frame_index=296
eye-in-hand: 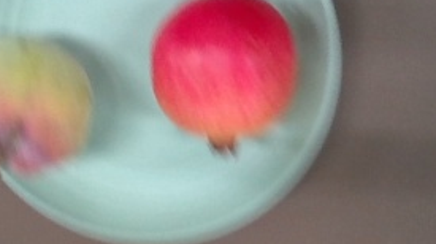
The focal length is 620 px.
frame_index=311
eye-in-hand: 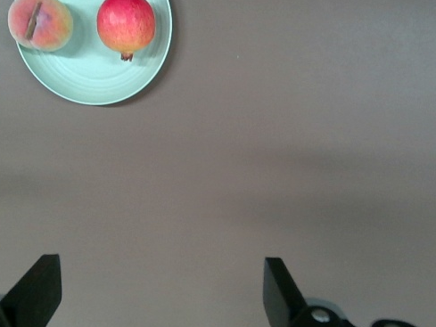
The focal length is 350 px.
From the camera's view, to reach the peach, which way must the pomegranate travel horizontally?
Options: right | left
left
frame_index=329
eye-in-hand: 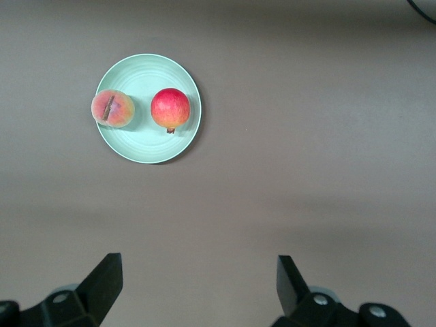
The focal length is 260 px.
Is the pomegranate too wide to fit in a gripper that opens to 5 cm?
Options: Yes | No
Yes
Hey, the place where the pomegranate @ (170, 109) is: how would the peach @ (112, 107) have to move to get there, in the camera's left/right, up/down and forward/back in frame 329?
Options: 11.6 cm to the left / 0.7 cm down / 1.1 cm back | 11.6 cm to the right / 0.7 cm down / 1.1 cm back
11.6 cm to the right / 0.7 cm down / 1.1 cm back
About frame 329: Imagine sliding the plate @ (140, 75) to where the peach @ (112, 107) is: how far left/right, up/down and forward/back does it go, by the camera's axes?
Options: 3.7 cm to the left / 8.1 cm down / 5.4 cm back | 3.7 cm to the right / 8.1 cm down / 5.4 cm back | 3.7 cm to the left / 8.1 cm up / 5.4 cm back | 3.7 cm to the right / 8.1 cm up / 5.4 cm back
3.7 cm to the left / 8.1 cm down / 5.4 cm back
